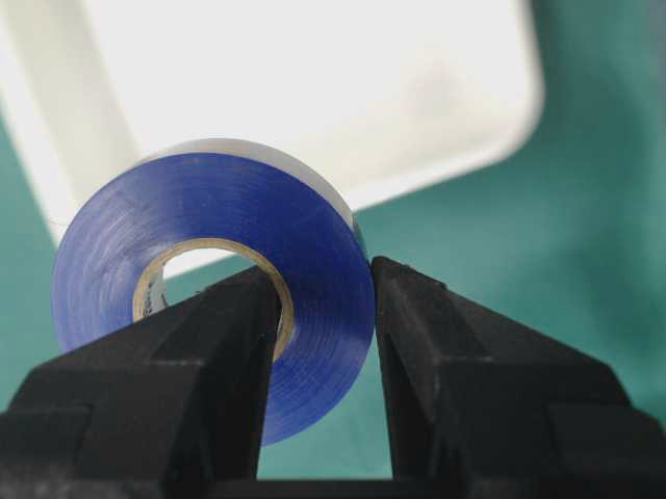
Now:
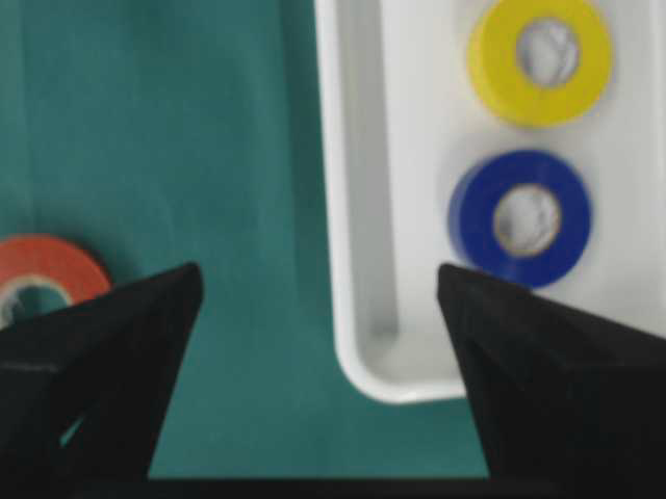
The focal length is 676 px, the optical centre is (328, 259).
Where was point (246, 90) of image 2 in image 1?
out of view
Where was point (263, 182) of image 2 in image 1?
out of view
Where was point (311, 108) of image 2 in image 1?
out of view
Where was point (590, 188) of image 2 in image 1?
out of view
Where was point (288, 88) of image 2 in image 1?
out of view
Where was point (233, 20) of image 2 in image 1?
out of view
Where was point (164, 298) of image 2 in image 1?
on the gripper
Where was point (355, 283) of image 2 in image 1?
[67, 168]
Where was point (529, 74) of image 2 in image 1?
out of view
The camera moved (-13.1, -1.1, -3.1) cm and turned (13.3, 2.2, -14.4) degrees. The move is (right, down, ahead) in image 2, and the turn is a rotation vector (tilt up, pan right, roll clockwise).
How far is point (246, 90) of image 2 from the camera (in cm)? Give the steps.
Match in image 1: out of view, so can't triangulate
Depth ≈ 34.2 cm
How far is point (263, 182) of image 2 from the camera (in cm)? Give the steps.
Match in image 1: out of view, so can't triangulate
Depth ≈ 34.7 cm
